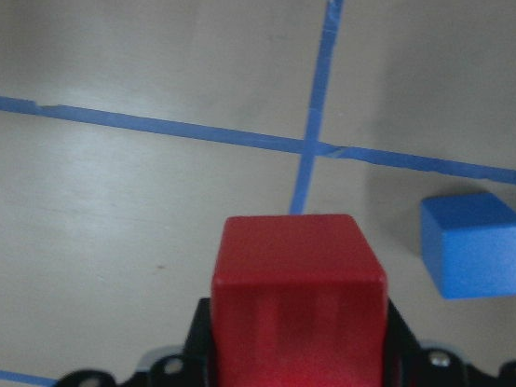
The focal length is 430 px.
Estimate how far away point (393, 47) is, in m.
0.273
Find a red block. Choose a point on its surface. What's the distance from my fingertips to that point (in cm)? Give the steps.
Where the fingertips would meet: pixel (292, 319), depth ≈ 16.0 cm
Red block: pixel (299, 286), depth ≈ 12.2 cm
Ahead = object depth - fingertip depth = 12.2 - 16.0 = -3.8 cm
Right of the fingertips ≈ -0.1 cm
Down from the fingertips ≈ -2.3 cm
Straight-line distance = √(ahead² + right² + down²) = √((-3.8)² + (-0.1)² + (-2.3)²) = 4.4 cm
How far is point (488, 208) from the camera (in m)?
0.273
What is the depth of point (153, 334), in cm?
34.8
